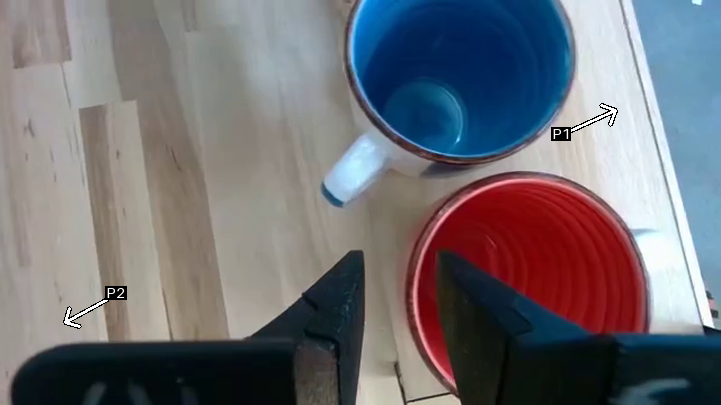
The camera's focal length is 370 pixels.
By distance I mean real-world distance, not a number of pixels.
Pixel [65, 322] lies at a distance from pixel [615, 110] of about 41.3 centimetres.
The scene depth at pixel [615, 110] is 23.8 centimetres.
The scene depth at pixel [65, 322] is 26.5 centimetres.
